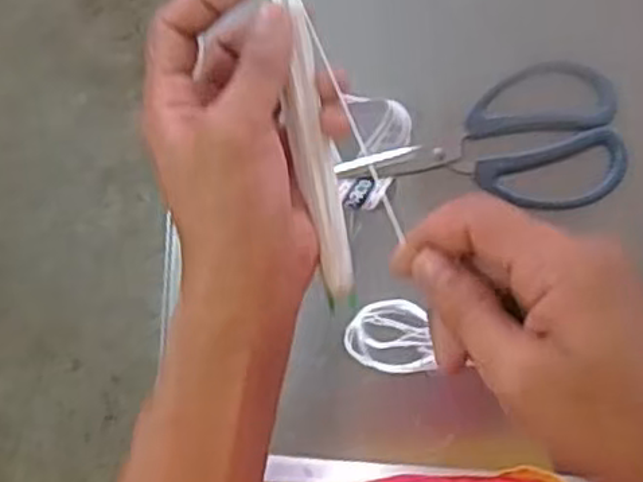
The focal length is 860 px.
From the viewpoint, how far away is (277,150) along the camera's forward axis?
13.81 inches

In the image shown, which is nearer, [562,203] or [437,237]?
[437,237]

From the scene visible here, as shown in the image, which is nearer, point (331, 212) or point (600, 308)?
point (600, 308)

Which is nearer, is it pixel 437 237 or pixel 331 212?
pixel 437 237

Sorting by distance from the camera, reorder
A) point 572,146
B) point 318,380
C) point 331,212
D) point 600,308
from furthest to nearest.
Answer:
point 318,380, point 572,146, point 331,212, point 600,308

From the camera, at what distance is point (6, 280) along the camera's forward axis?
4.659 ft

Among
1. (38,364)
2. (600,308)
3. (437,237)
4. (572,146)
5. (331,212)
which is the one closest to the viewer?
(600,308)

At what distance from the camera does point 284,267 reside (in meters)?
0.362

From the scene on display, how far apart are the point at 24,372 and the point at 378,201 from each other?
1.059 m

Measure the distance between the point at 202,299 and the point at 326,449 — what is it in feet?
1.943

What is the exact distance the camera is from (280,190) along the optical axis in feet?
1.165

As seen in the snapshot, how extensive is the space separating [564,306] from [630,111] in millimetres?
501

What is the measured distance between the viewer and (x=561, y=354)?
0.997 feet

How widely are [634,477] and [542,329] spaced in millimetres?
60

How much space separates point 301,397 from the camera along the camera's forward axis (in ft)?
2.966

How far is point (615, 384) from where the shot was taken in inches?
11.85

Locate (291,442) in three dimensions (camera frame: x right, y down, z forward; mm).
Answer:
(-31, 210, 901)

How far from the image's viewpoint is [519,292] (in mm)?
323

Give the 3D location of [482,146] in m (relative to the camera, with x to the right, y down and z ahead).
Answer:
(0.104, -0.062, 0.555)

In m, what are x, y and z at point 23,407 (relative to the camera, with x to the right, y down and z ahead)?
(-0.498, 0.278, 1.450)

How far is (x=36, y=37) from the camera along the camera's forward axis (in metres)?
1.490

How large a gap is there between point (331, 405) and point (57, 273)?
2.634 feet

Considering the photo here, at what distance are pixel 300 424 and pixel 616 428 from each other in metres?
0.627
